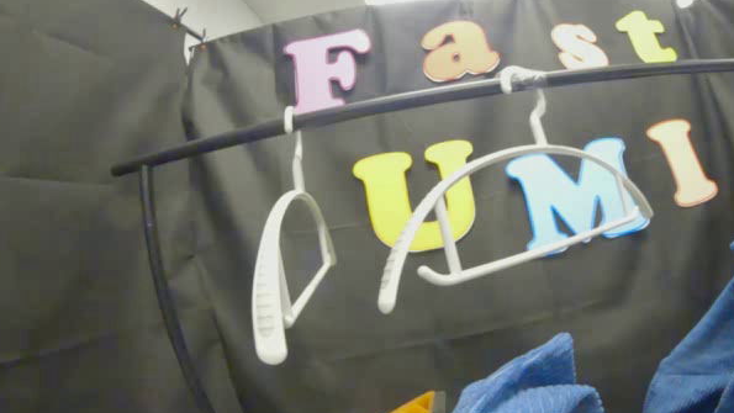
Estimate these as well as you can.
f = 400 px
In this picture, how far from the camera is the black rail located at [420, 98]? 42.4 centimetres.
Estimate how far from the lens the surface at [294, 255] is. 117.2 centimetres.
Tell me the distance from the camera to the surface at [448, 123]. 116.6 centimetres.
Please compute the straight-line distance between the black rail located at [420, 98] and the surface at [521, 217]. 79.4 centimetres.
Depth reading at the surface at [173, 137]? 129.2 centimetres.
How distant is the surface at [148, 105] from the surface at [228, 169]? 40.5 centimetres.
